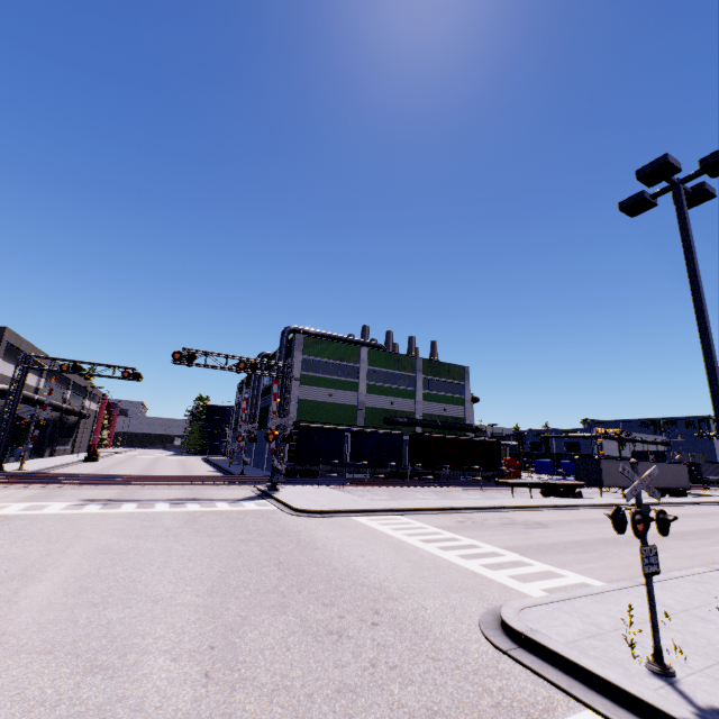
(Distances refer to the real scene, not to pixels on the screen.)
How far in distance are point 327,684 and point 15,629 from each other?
5308 millimetres

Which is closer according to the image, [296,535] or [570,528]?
[296,535]

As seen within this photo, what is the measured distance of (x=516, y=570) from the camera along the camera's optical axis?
34.7 ft

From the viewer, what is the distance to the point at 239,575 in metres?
8.90

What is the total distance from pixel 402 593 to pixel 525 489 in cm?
3391

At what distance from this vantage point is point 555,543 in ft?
47.1

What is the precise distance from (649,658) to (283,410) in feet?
77.0

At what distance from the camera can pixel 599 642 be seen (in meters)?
6.02

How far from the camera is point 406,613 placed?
23.9 feet

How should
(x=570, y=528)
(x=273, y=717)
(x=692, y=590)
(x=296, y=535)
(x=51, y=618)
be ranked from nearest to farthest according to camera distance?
(x=273, y=717) < (x=51, y=618) < (x=692, y=590) < (x=296, y=535) < (x=570, y=528)

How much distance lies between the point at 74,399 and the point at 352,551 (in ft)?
188

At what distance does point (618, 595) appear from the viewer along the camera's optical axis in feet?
26.8

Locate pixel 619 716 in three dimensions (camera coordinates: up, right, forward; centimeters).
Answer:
(-452, 330, 455)

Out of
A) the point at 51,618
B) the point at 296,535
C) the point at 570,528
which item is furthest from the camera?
the point at 570,528

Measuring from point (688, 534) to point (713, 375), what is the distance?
15.6m

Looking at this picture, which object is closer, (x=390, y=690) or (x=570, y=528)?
(x=390, y=690)

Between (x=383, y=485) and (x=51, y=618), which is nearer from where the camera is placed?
(x=51, y=618)

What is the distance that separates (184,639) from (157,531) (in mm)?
8156

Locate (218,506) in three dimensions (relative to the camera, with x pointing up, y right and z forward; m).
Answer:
(-7.57, -7.28, 18.56)

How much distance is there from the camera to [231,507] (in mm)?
18453

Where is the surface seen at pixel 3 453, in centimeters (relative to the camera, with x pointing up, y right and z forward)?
(-685, -2595, 2623)

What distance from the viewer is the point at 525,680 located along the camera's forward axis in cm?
531

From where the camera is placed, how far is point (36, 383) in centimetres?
3697
